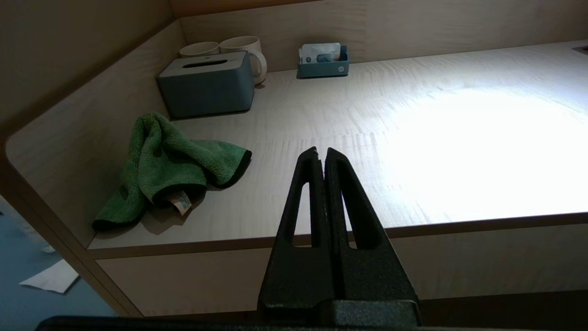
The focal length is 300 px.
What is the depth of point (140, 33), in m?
0.530
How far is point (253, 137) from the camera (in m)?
0.512
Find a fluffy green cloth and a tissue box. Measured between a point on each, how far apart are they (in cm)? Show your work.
Fluffy green cloth: at (174, 163), depth: about 39.6 cm
Tissue box: at (207, 85), depth: about 54.7 cm
Difference across the image: about 14.6 cm
Depth difference = 54.7 - 39.6 = 15.1 cm
Distance = sqrt(difference across the image^2 + depth difference^2) = sqrt(14.6^2 + 15.1^2) = 21.0 cm
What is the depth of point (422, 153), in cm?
43.0
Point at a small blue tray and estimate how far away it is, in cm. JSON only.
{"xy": [327, 69], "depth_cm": 67.7}
